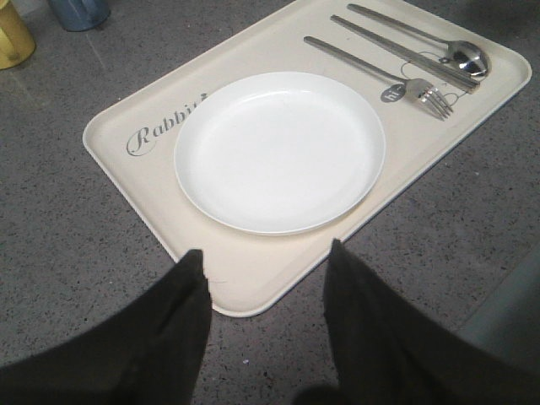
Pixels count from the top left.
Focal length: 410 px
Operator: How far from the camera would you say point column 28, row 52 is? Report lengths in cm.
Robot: around 50.7 cm
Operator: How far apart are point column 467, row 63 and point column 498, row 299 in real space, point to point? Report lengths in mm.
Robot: around 240 mm
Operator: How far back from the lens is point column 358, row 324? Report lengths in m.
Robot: around 0.095 m
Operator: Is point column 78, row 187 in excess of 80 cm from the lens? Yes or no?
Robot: no
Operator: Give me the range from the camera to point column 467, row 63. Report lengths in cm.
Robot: around 41.4 cm
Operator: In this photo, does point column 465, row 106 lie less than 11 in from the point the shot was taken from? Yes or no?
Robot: no
